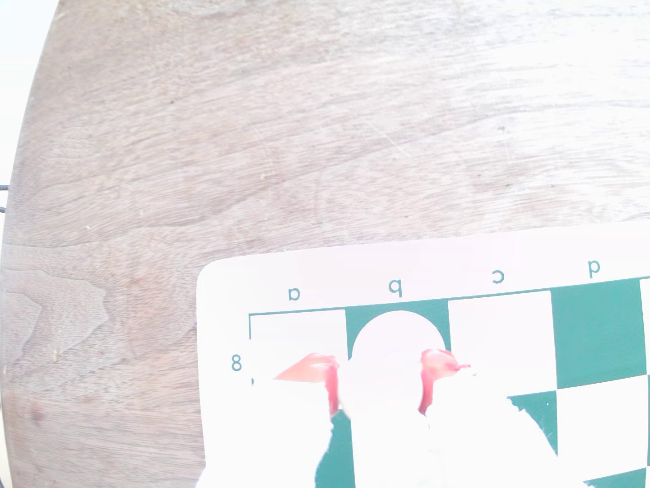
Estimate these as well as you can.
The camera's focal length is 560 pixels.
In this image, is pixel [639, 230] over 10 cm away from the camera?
Yes.

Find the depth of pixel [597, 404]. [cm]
17.3

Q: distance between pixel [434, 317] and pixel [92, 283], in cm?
15.0

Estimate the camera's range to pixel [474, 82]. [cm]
21.0

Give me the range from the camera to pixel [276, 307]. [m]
0.208

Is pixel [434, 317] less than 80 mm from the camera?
No.

